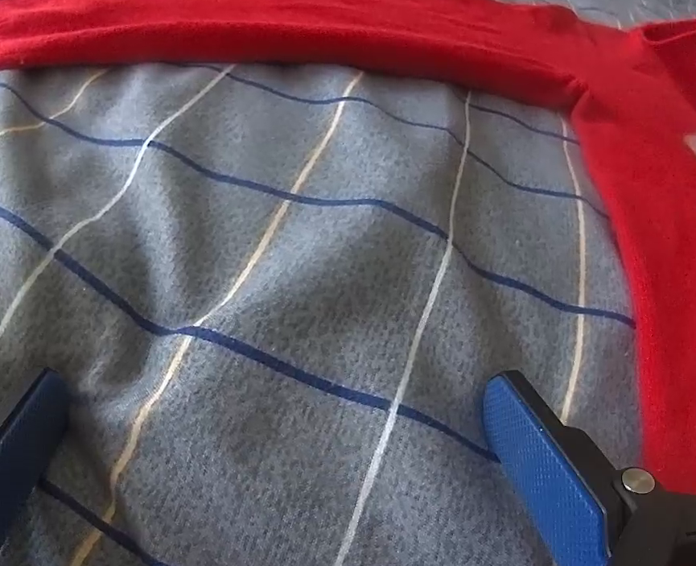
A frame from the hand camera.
how far away is pixel (653, 131) from the camera in this shot
(in millimeters) Roughly is fine. Leave out the unit.
Answer: 227
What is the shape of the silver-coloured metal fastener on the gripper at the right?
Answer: The metal fastener is round.
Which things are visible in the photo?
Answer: The photo shows a red cloth item, a grey fabric with coloured lines, and the two fingers of a gripper.
At what distance from the camera does the grey-blue checked bedspread at (120, 262) appear? (in millimeters) Roughly is fine. Leave out the unit.
Answer: 113
Compute the depth of pixel (394, 201) in camera coordinates. (in millimeters) Roughly is fine. Leave out the unit.
Answer: 143
For this image, determine the depth of pixel (212, 68). (in millimeters) Roughly is fine. Leave out the unit.
Answer: 173
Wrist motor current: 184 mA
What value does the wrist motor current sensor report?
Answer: 184 mA.
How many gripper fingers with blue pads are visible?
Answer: Two gripper fingers.
